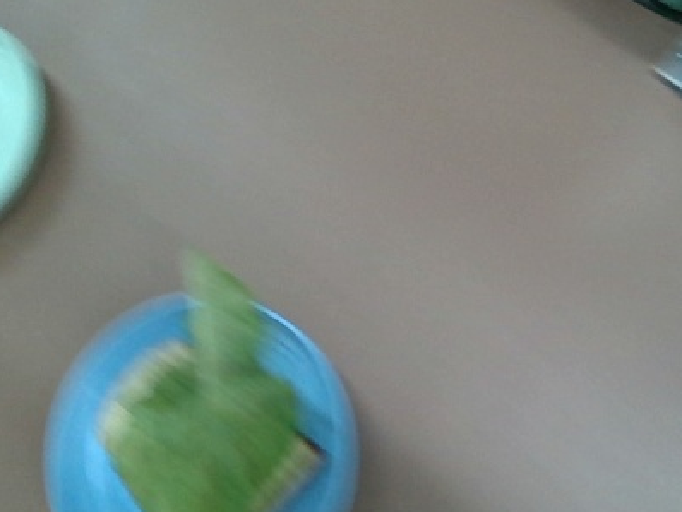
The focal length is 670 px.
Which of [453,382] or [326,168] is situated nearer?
[453,382]

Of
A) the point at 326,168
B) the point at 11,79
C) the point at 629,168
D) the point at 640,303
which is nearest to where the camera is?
the point at 640,303

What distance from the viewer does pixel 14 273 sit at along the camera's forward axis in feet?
1.677

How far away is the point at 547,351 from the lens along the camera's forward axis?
0.408 m

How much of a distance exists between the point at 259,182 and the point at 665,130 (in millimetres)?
283

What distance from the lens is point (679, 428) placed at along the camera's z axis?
377 millimetres

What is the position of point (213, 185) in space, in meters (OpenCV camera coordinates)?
(-0.091, -0.050, 0.495)

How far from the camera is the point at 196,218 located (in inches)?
19.29

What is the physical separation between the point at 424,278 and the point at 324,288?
6.8 cm

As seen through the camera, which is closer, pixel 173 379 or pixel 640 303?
pixel 640 303

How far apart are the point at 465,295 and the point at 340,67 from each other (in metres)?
0.196

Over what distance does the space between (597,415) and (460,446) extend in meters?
0.087

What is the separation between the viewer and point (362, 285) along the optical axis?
44.8 centimetres

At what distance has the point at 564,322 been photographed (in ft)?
1.347

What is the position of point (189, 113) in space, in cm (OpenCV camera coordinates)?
(-11.1, -10.5, 51.7)

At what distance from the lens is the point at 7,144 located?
20.93 inches

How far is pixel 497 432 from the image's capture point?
1.315 ft

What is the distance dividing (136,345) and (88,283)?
0.242 feet

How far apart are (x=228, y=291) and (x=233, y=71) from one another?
189 millimetres

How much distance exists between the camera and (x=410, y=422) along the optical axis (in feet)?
1.362

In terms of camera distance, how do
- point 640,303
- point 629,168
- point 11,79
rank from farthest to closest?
point 11,79 → point 629,168 → point 640,303

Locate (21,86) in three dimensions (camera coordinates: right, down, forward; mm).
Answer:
(-240, -127, 536)

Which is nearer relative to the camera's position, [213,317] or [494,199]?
[213,317]
